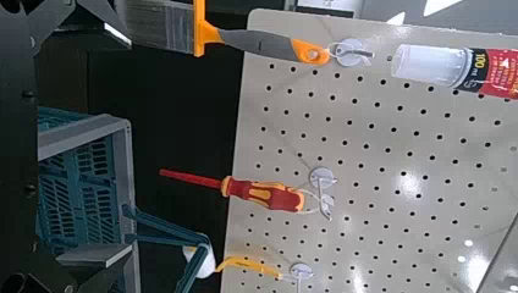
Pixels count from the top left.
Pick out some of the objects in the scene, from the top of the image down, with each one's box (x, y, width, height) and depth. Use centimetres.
white pegboard: [226, 10, 292, 283], 36.5 cm
white hook: [327, 39, 48, 28], 25.2 cm
blue plastic crate: [37, 107, 84, 149], 36.0 cm
white hook: [309, 167, 28, 54], 38.6 cm
red yellow screwdriver: [160, 170, 144, 42], 31.1 cm
white hook: [290, 262, 24, 31], 44.0 cm

